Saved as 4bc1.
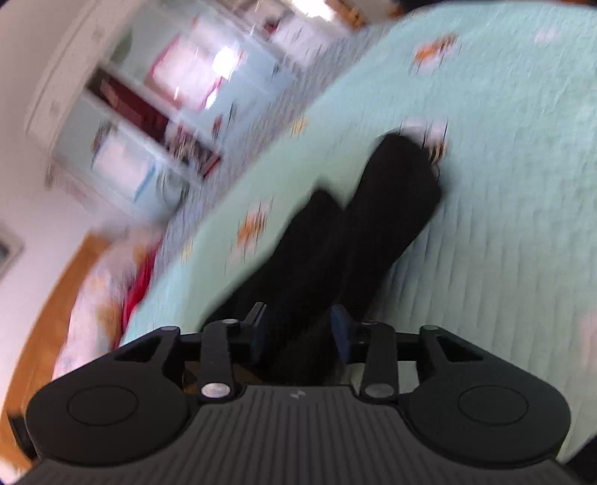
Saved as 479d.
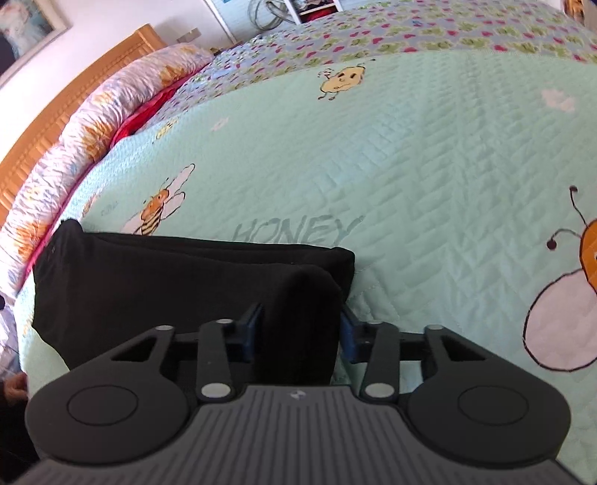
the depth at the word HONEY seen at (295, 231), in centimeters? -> 25.0 centimeters
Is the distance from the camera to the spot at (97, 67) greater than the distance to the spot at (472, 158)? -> yes
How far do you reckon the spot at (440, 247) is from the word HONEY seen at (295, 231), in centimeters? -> 12.6 centimeters
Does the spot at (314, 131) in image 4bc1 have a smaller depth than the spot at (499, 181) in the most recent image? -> no
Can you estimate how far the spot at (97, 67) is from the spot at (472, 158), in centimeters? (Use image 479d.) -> 188.1 centimeters
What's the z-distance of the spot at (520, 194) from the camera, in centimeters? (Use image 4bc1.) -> 16.6 centimeters
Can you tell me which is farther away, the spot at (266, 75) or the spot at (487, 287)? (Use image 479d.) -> the spot at (266, 75)
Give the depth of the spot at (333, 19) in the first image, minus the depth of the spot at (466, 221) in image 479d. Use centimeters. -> 209.5 centimeters
